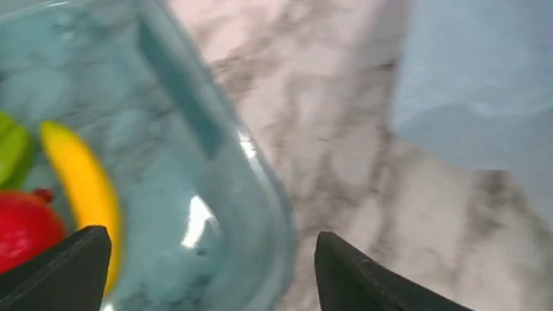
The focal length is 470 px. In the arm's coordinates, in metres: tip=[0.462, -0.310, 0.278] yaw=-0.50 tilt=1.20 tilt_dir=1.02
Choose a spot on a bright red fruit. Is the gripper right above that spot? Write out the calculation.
Bright red fruit: at (6, 227)
Spot straight below the gripper: (175, 302)
Error right in the image ≈ -0.116 m
Error up in the image ≈ 0.041 m
Image right, in the arm's axes = (cos(yaw), sin(yaw)) = (cos(-0.50), sin(-0.50)) = (0.878, -0.479)
Image up, in the arm's axes = (-sin(yaw), cos(yaw)) = (0.479, 0.878)
Move = error right × image right + error up × image up = -0.116 × (0.878, -0.479) + 0.041 × (0.479, 0.878) = (-0.082, 0.092) m
Goal = tip + move = (0.462, -0.310) + (-0.082, 0.092) = (0.380, -0.218) m
Length of the move = √((-0.082)² + 0.092²) = 0.123 m
Lined up (within 0.02 m)? 0.123 ≥ 0.02, so no
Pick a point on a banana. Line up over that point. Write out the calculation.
Banana: at (91, 194)
Spot straight below the gripper: (175, 302)
Error right in the image ≈ -0.068 m
Error up in the image ≈ 0.076 m
Image right, in the arm's axes = (cos(yaw), sin(yaw)) = (cos(-0.50), sin(-0.50)) = (0.878, -0.479)
Image up, in the arm's axes = (-sin(yaw), cos(yaw)) = (0.479, 0.878)
Move = error right × image right + error up × image up = -0.068 × (0.878, -0.479) + 0.076 × (0.479, 0.878) = (-0.023, 0.099) m
Goal = tip + move = (0.462, -0.310) + (-0.023, 0.099) = (0.439, -0.211) m
Length of the move = √((-0.023)² + 0.099²) = 0.102 m
Lined up before moving (within 0.02 m)? 0.102 ≥ 0.02, so no
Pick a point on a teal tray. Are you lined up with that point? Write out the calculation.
Teal tray: at (83, 49)
Spot straight below the gripper: (175, 302)
Error right in the image ≈ -0.092 m
Error up in the image ≈ 0.221 m
Image right, in the arm's axes = (cos(yaw), sin(yaw)) = (cos(-0.50), sin(-0.50)) = (0.878, -0.479)
Image up, in the arm's axes = (-sin(yaw), cos(yaw)) = (0.479, 0.878)
Move = error right × image right + error up × image up = -0.092 × (0.878, -0.479) + 0.221 × (0.479, 0.878) = (0.025, 0.238) m
Goal = tip + move = (0.462, -0.310) + (0.025, 0.238) = (0.487, -0.072) m
Length of the move = √(0.025² + 0.238²) = 0.239 m
Lined up (within 0.02 m)? 0.239 ≥ 0.02, so no
